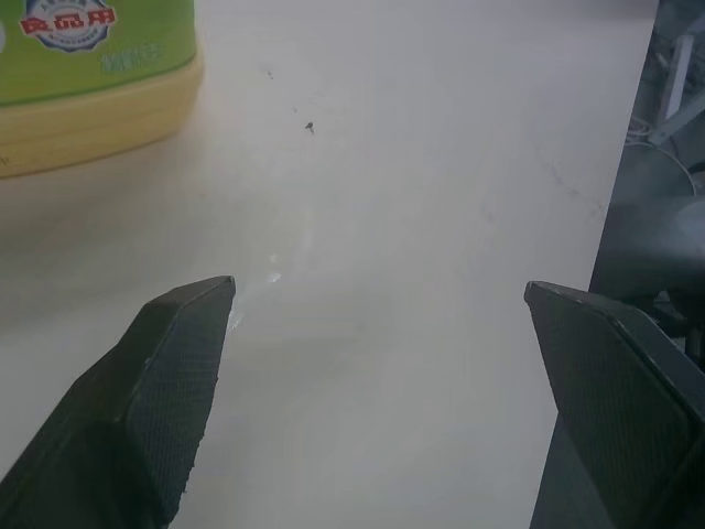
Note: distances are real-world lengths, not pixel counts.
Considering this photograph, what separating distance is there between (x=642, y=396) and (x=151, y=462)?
0.071 m

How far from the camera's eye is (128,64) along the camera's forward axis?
141mm

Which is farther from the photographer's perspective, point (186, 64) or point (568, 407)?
point (186, 64)

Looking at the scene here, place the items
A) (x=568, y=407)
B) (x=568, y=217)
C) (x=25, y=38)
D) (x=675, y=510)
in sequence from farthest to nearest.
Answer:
(x=568, y=217) > (x=25, y=38) > (x=568, y=407) > (x=675, y=510)

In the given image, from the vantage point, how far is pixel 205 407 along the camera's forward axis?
0.266 feet

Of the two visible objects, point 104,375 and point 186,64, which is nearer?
point 104,375

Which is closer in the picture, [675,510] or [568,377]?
[675,510]

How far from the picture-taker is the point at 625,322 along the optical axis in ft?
0.231

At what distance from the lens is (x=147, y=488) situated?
0.201ft

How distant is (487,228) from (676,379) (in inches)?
6.27

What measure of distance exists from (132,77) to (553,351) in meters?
0.152

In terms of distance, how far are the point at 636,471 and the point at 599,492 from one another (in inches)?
0.41

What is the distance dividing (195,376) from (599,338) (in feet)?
0.229

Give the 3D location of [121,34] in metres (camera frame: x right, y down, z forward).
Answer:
(-0.069, -0.072, 0.131)

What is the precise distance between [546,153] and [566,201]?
3.2 cm

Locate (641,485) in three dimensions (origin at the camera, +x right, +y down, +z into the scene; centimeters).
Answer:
(4.3, 3.2, 6.3)

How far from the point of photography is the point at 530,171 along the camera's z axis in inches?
9.30

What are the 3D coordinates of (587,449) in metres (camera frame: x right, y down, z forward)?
(0.042, 0.032, 0.075)

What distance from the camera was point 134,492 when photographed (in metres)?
0.061

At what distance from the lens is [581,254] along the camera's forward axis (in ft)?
0.706

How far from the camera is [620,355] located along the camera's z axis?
0.068m

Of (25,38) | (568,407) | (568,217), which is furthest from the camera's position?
(568,217)

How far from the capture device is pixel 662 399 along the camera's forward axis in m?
0.060
